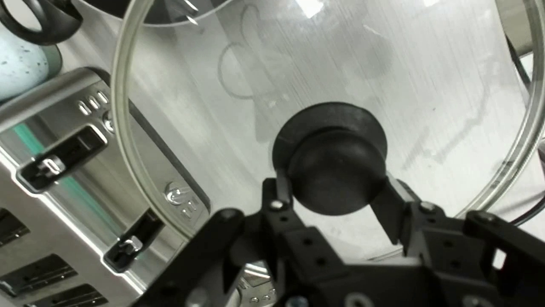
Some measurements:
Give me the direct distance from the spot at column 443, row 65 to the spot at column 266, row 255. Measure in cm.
31 centimetres
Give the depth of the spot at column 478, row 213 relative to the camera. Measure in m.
0.12 metres
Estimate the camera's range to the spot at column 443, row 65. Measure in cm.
33 centimetres
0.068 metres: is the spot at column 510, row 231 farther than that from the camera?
Yep
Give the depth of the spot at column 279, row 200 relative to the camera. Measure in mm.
130 millimetres
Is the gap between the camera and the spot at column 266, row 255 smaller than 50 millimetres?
Nope
